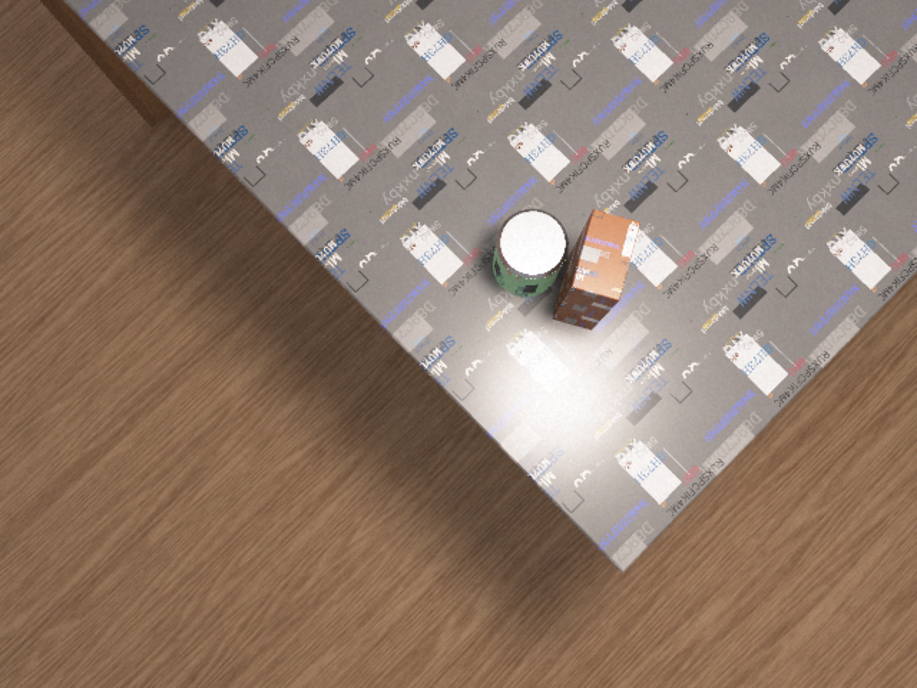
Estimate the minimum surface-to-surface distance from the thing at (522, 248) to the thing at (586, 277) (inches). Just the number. 0.3
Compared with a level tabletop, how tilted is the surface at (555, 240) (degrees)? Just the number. 0
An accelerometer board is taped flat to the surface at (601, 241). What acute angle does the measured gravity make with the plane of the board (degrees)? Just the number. 90
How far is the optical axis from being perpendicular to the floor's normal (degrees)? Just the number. 82
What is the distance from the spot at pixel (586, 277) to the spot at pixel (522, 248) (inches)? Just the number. 4.1
